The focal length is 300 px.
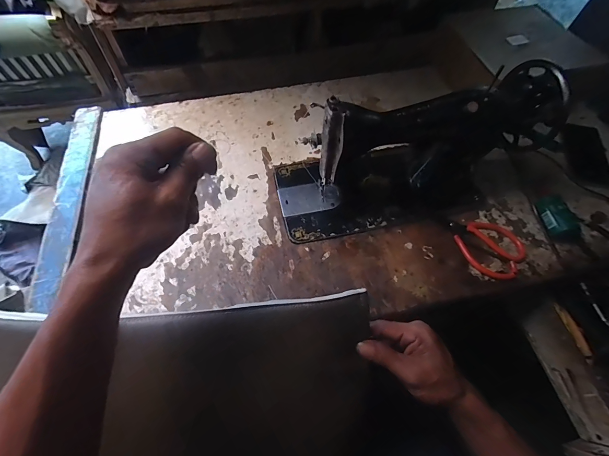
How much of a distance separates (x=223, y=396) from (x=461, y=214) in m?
0.48

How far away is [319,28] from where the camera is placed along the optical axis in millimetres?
731

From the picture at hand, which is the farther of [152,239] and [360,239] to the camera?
[360,239]

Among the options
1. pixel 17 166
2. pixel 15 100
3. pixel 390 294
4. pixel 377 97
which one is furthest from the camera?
pixel 17 166

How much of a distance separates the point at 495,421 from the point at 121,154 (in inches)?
17.39

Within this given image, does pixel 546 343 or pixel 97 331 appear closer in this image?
pixel 97 331

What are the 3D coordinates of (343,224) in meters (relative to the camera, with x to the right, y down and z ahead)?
(0.069, -0.007, 0.525)

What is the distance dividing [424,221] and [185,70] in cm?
63.9

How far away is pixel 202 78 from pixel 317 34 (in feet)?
1.01

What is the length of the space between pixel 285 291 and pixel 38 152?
5.956 ft

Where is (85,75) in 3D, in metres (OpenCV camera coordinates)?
(-0.976, -0.682, 1.318)

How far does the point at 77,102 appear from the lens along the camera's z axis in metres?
1.46

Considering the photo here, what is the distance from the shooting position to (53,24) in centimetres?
103.9

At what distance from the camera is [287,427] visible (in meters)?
0.36

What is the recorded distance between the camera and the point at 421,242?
50.6 centimetres

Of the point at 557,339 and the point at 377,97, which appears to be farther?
the point at 377,97

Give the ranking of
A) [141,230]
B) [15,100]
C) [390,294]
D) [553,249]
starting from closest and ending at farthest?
[141,230] → [390,294] → [553,249] → [15,100]

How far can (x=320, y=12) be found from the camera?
0.70 metres

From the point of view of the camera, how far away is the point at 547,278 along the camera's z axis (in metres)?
0.48

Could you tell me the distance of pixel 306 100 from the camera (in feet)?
2.25

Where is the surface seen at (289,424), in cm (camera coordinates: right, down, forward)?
(-1.8, 24.2, 36.4)

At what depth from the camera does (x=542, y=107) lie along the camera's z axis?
395 millimetres

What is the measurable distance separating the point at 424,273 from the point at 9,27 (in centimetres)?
155.5
